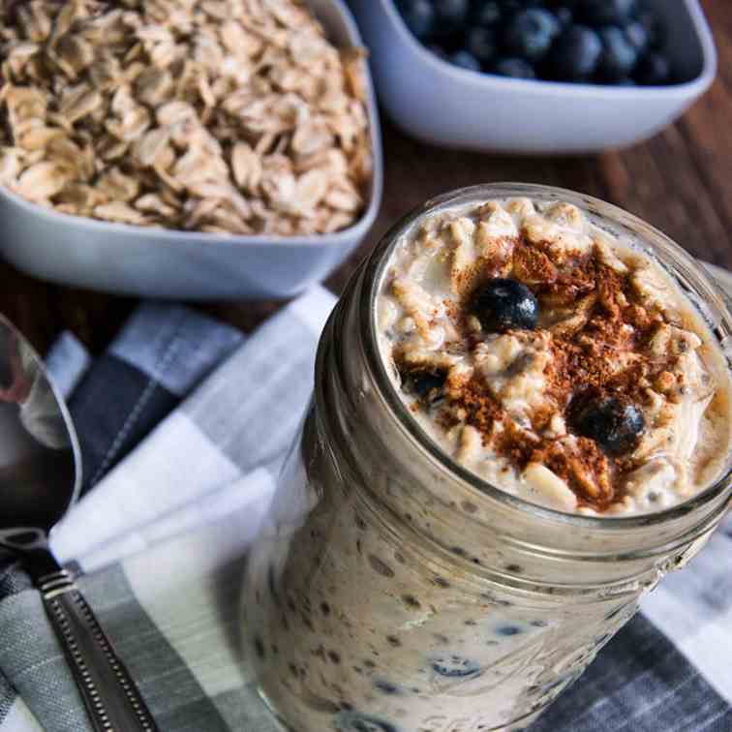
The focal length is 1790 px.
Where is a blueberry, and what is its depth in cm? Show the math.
Pixel: (608, 423)
Edge pixels: (570, 411), (640, 434)
Size in pixels = sqrt((640 - 570)^2 + (434 - 411)^2) = 74 px
True size: about 1.3 cm
Depth = focal length * true size / size in pixels = 1790 * 1.3 / 74 = 31.4 cm
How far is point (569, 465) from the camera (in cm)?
31.2
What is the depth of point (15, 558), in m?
0.41
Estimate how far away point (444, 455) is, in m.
0.30
